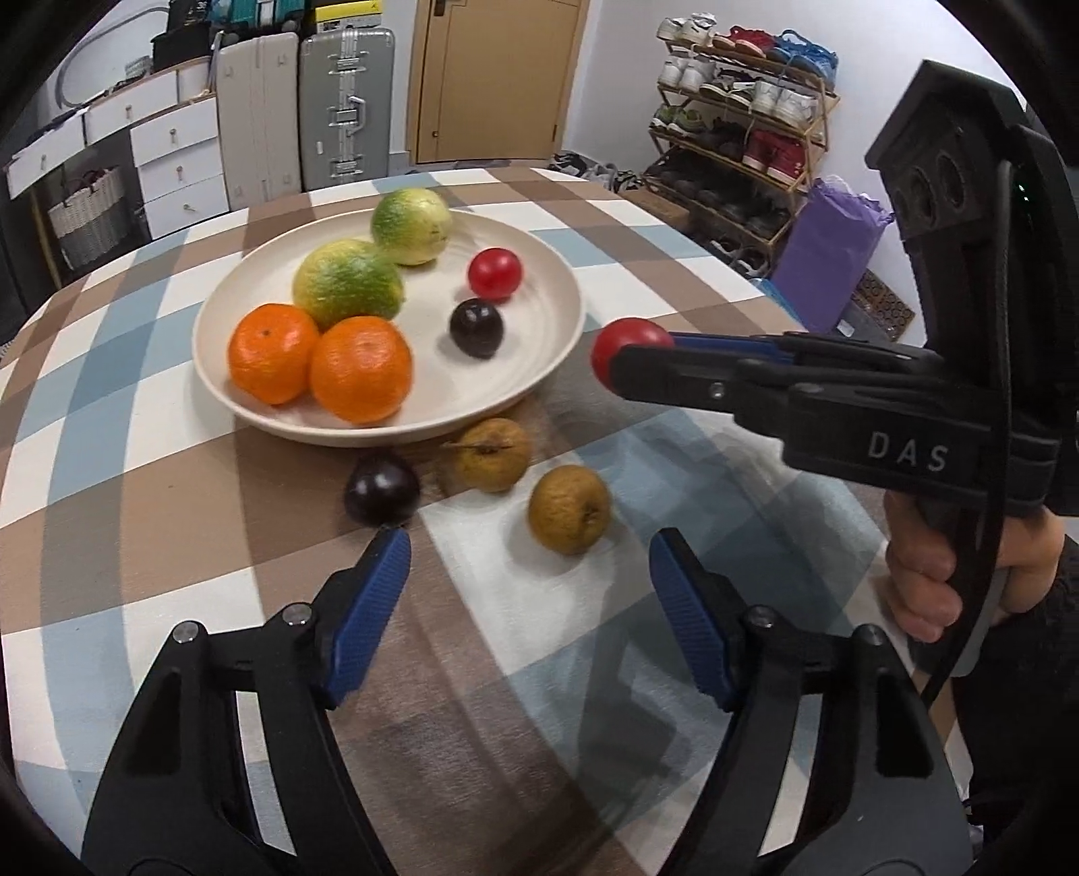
For the dark round fruit at (477, 329) versus the small brown pear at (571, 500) in the camera frame, the vertical direction is up.
the depth move for the dark round fruit at (477, 329) to reach the small brown pear, relative to the camera, is closer
Seen from the camera, the offset of the cream plate at (455, 391) from the small brown pear at (571, 500) is 4.4 centimetres to the left, 3.7 centimetres up and 5.3 centimetres forward.
